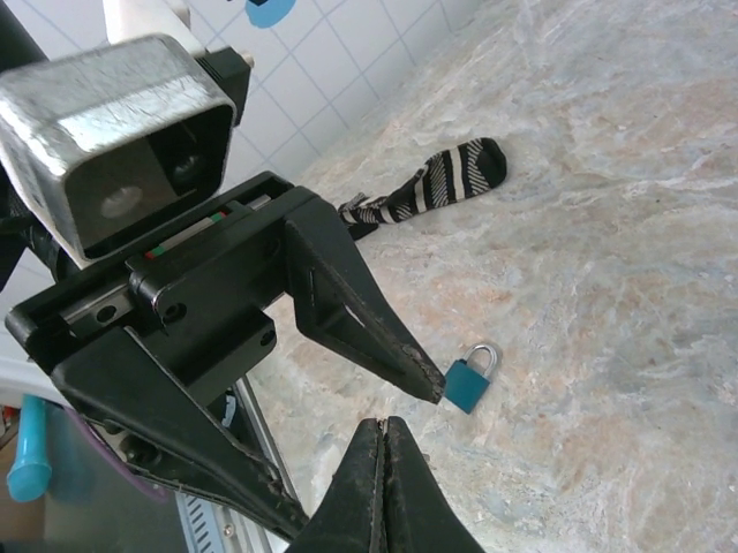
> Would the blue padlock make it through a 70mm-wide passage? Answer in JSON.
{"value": true}
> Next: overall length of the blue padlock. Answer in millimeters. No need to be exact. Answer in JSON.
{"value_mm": 61}
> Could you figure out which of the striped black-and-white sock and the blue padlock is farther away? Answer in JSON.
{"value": "striped black-and-white sock"}
